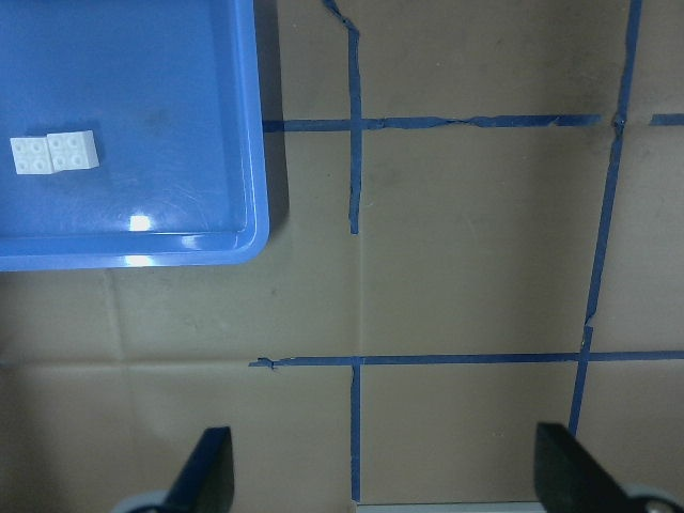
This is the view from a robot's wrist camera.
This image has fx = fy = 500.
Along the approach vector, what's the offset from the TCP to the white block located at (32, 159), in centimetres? 29.2 centimetres
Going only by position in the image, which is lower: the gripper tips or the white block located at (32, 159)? the gripper tips
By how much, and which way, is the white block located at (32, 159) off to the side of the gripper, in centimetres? 28.9 centimetres left
